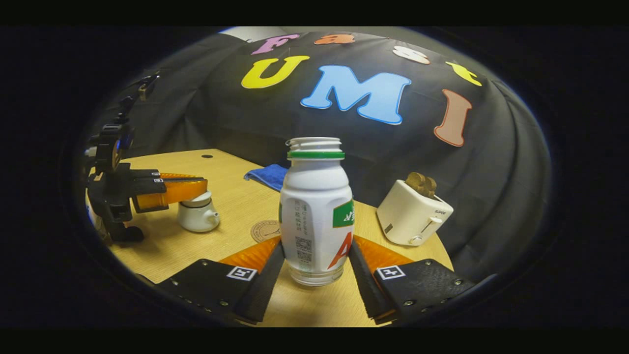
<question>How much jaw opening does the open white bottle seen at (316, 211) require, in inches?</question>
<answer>roughly 2.1 in</answer>
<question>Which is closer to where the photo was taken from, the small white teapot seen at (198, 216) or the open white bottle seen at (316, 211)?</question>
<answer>the open white bottle</answer>
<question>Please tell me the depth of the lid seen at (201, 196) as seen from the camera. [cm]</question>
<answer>roughly 19.1 cm</answer>
